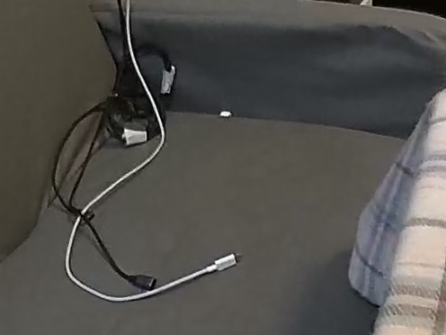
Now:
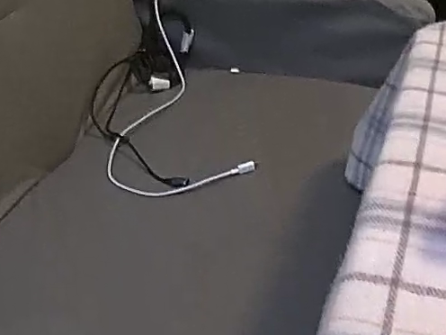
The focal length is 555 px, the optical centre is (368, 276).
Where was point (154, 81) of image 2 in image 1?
[128, 134]
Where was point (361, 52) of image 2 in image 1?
[375, 91]
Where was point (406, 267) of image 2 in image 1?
out of view
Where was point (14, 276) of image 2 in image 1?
out of view
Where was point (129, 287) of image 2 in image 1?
out of view
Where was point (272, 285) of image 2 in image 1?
out of view
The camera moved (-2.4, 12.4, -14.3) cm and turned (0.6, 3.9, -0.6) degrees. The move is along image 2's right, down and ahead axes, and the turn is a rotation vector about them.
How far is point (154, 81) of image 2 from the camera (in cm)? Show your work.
Match in image 1: (128, 134)
Lens distortion: too large to triangulate
Estimated depth ≈ 82.2 cm
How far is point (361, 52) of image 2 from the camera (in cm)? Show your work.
Match in image 1: (375, 91)
Lens distortion: too large to triangulate
Estimated depth ≈ 81.5 cm
